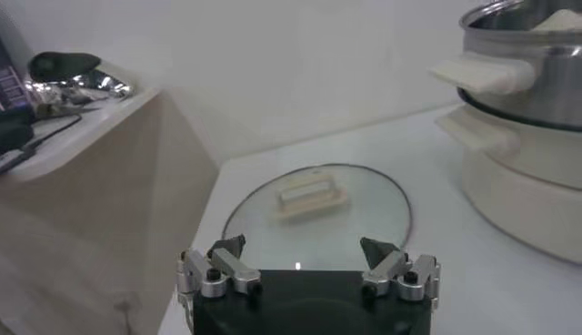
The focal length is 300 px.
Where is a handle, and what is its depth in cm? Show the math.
Position in the image: (482, 74)
Endpoints: (435, 67), (534, 82)
Size in the image = √((534 - 435)² + (82 - 67)²) = 100 px
Actual size ≈ 8.5 cm
Distance = focal length × actual size / size in the image = 300 × 8.5 / 100 = 25.5 cm
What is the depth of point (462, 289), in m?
0.306
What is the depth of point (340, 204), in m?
0.464
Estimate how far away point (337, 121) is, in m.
0.656
